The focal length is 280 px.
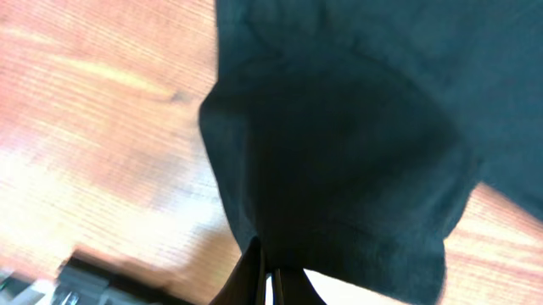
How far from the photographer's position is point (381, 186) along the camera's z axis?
9.02 inches

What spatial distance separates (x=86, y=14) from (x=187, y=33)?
0.279ft

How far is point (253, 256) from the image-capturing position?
0.077m

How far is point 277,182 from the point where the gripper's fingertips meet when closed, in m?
0.128

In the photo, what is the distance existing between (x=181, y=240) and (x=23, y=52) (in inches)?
8.50

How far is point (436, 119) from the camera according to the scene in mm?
222

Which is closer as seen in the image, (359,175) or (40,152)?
(359,175)

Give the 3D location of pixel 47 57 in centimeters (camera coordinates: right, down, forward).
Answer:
(-19.2, -8.2, 23.3)

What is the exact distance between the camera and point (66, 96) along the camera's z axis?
0.242 m

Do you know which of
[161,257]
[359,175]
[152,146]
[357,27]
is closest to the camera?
[357,27]

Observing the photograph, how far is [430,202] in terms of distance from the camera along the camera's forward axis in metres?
0.235

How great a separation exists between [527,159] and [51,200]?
435 millimetres

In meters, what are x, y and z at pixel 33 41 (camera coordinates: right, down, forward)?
(-0.201, -0.094, 0.230)

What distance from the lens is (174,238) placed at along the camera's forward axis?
10.83 inches

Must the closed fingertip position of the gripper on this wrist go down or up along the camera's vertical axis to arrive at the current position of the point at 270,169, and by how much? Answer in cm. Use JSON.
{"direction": "up", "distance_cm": 2.1}

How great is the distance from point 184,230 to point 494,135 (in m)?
0.284

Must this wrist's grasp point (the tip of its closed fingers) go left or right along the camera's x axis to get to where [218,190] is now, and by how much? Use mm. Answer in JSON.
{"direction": "left", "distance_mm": 49}

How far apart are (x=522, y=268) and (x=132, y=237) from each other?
14.63 inches

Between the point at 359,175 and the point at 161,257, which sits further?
the point at 161,257

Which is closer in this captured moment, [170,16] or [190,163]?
[170,16]

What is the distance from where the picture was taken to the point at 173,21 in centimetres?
21.4

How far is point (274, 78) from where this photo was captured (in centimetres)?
22.5

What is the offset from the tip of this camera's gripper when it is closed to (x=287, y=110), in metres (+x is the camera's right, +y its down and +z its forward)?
(0.013, -0.068, 0.130)

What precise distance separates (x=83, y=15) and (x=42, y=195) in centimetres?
18.2

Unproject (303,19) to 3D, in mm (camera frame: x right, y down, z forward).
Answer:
(23, -101, 208)

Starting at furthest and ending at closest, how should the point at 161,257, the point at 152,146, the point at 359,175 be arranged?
the point at 161,257 > the point at 152,146 > the point at 359,175

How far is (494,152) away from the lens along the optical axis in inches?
8.74
